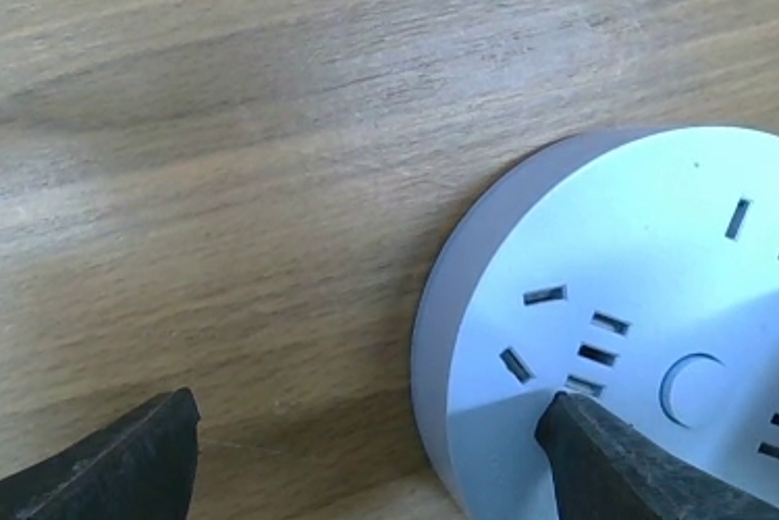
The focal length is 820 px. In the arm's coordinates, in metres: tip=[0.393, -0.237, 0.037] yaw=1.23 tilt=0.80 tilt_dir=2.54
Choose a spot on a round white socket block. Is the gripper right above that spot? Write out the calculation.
Round white socket block: at (699, 277)
Going straight down, the gripper lands at: (349, 385)
Gap right in the image ≈ 0.061 m
Gap up in the image ≈ 0.023 m
Image right, in the arm's axes = (cos(yaw), sin(yaw)) = (cos(1.23), sin(1.23)) = (0.334, 0.942)
Image up, in the arm's axes = (-sin(yaw), cos(yaw)) = (-0.942, 0.334)
Move = gap right · image right + gap up · image up = 0.061 · (0.334, 0.942) + 0.023 · (-0.942, 0.334) = (-0.001, 0.065) m
Goal = tip + move = (0.393, -0.237) + (-0.001, 0.065) = (0.392, -0.172) m
Distance to move = √((-0.001)² + 0.065²) = 0.065 m
Lined up (within 0.02 m)? 0.065 ≥ 0.02, so no
